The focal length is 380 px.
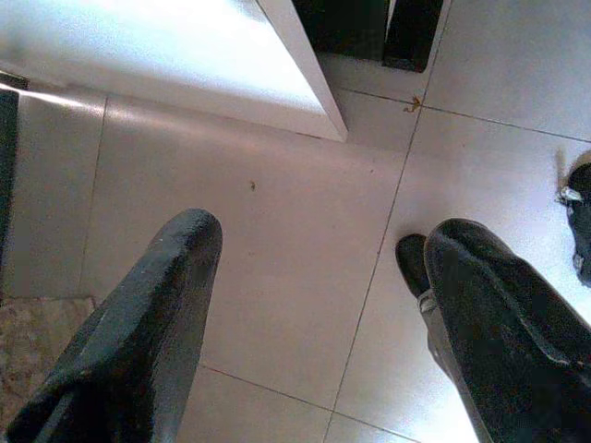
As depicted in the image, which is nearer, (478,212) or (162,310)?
(162,310)

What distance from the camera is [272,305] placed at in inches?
27.29

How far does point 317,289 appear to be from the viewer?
0.675 metres

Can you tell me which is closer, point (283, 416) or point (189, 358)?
point (189, 358)

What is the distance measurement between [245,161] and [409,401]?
1.707 feet

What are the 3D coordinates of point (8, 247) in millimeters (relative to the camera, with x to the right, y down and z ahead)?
(-634, 60, 819)

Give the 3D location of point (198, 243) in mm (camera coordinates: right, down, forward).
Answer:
(-22, 5, 83)

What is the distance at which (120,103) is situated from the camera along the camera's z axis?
29.21 inches

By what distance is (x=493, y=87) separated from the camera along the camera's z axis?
589 millimetres

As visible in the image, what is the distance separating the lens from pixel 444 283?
3.72 inches

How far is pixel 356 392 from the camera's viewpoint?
26.84 inches

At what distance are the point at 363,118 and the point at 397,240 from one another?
0.213 meters

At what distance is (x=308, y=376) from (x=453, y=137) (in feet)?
1.609

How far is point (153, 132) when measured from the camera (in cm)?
72.8

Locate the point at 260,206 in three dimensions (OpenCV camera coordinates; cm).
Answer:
(-6.8, -2.6, 68.2)

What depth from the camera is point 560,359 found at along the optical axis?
2.21 inches

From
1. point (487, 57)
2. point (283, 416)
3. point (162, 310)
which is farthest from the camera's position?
point (283, 416)

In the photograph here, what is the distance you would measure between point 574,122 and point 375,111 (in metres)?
0.302

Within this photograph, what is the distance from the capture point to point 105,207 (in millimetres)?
773

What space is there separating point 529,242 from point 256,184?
1.527 ft

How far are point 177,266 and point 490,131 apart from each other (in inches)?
25.08

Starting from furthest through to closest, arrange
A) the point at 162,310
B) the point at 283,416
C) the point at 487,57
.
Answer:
1. the point at 283,416
2. the point at 487,57
3. the point at 162,310

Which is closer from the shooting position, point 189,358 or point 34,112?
point 189,358
